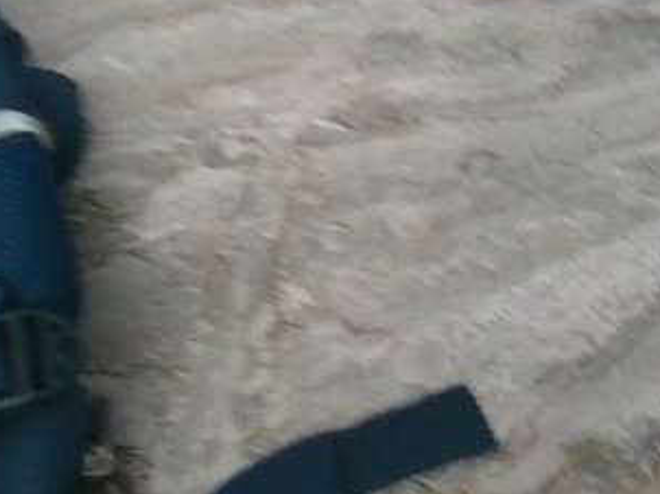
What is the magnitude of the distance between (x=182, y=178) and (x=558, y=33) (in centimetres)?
16.7

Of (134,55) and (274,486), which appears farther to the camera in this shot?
(134,55)

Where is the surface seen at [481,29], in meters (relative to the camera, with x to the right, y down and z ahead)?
(0.064, -0.092, 0.371)

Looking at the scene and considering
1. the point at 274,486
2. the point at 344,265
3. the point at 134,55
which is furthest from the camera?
the point at 134,55

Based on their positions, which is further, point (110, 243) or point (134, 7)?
point (134, 7)

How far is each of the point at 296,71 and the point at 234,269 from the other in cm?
10.4

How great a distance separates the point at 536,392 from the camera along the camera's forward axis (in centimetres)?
27.7

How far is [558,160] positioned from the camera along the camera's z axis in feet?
1.066

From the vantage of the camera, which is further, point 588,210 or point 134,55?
point 134,55

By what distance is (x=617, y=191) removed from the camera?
0.312 m

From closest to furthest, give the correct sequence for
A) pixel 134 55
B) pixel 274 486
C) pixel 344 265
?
pixel 274 486 → pixel 344 265 → pixel 134 55

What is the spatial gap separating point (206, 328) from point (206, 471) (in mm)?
56

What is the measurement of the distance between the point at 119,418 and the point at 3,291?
7.0 centimetres

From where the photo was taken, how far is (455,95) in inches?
13.96

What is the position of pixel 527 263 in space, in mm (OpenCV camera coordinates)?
(69, 6, 304)

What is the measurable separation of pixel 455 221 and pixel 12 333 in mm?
162

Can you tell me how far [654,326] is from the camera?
28.0 centimetres

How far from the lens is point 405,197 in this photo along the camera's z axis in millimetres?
333

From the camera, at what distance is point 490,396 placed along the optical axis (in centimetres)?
28.0

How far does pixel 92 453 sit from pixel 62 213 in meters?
0.088

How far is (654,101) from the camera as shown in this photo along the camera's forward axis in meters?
0.329

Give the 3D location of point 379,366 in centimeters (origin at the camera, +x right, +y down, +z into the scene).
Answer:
(1.7, 4.1, 29.6)

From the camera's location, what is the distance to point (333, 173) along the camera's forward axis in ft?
1.140
